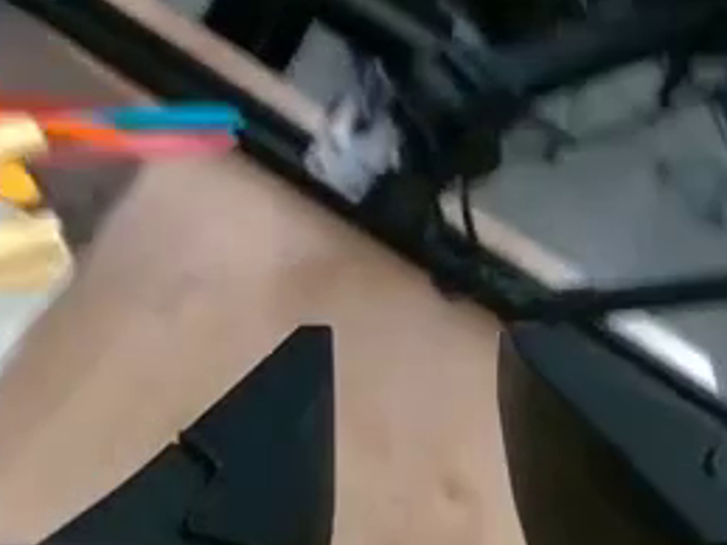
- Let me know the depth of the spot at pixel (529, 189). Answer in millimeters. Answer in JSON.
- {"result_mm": 3529}
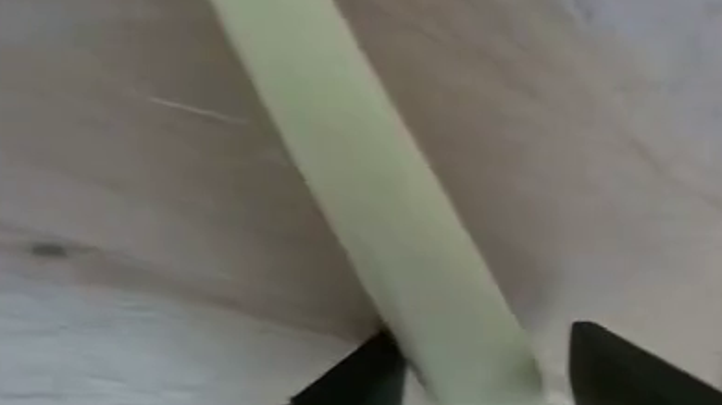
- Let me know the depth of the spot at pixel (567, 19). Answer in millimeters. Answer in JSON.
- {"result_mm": 88}
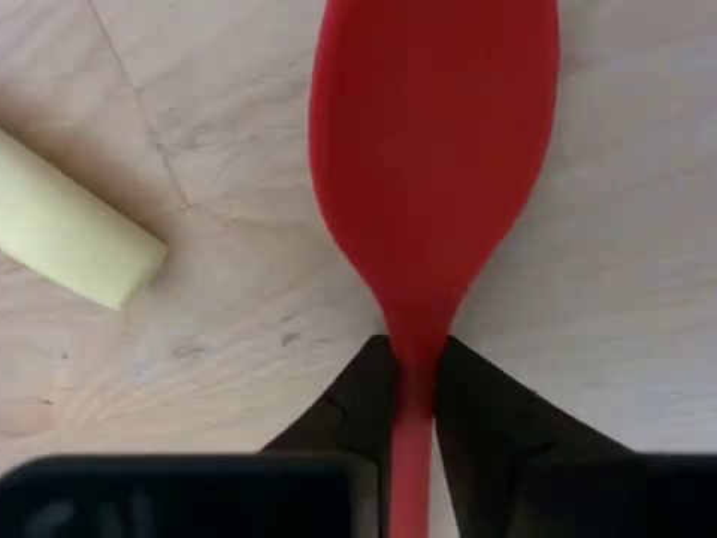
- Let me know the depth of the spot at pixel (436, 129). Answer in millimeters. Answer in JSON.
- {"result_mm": 83}
